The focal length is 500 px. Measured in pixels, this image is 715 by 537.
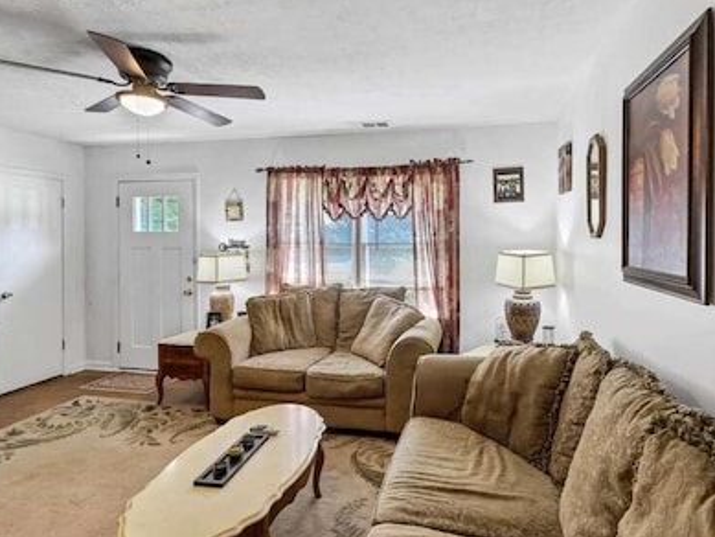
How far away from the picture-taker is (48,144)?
16.1 feet

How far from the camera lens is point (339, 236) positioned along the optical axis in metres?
4.66

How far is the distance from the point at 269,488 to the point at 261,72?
224 centimetres

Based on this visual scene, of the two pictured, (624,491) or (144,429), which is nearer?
(624,491)

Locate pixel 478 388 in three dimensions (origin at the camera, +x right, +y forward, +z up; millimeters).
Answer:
(573, 2334, -563)

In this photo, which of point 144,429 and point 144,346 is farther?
point 144,346

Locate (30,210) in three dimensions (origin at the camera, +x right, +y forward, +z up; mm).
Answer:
(-3088, 4735, 553)

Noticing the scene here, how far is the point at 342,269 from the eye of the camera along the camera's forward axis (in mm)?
4673

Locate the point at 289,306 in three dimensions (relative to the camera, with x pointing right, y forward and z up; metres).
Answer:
(-0.57, 4.19, -0.31)

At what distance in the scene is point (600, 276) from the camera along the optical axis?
2.62 meters

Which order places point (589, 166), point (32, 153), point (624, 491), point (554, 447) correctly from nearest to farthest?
point (624, 491) → point (554, 447) → point (589, 166) → point (32, 153)

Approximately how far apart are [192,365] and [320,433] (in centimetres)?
201

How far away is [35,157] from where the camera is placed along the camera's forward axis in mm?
4767

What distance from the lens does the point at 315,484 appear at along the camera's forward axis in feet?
8.64

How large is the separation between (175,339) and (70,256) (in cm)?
182

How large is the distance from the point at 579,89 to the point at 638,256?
63.4 inches

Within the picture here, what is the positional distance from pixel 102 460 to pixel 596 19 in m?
3.64

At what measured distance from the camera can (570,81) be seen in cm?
308

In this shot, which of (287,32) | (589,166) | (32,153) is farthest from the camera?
(32,153)

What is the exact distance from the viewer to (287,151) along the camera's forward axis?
4773 mm

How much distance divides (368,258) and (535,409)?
2.70 metres

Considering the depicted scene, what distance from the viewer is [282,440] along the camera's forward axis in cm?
238

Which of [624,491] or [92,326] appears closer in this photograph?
[624,491]
